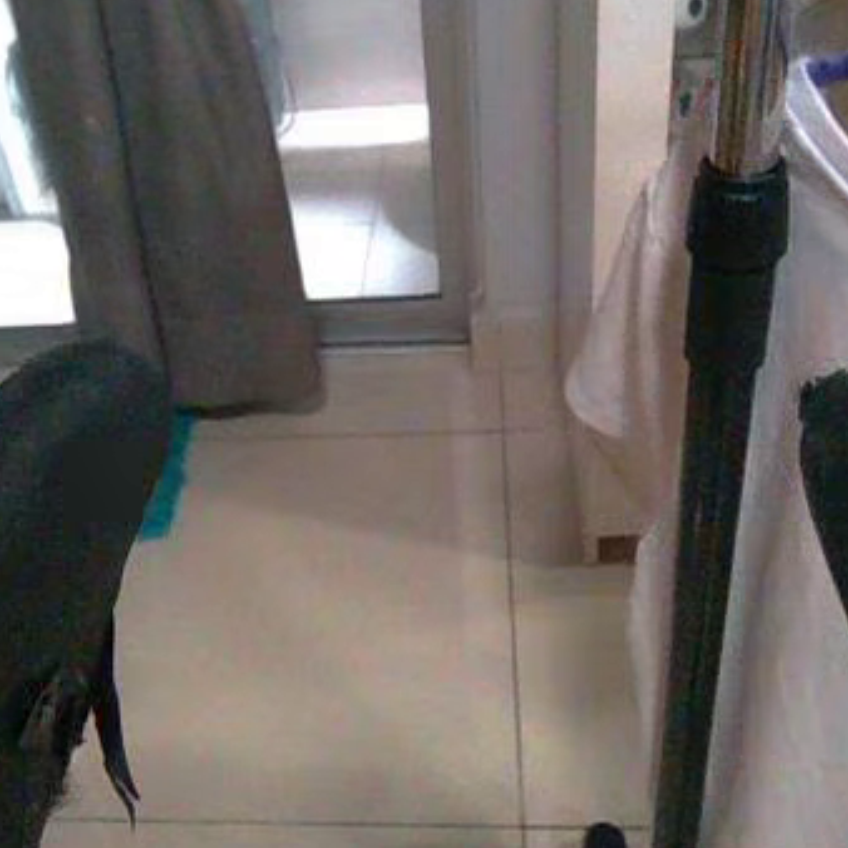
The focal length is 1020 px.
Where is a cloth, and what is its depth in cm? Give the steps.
Position in the image: (151, 126)
Edges: (27, 88), (250, 37)
Span in pixels = √((250 − 27)² + (88 − 37)²) = 229 px
True span ≈ 24.6 cm
Depth = focal length × true span ÷ span in pixels = 1020 × 24.6 ÷ 229 = 109.6 cm
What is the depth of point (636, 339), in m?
0.444
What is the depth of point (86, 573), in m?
0.077
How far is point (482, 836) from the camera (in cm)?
87.9
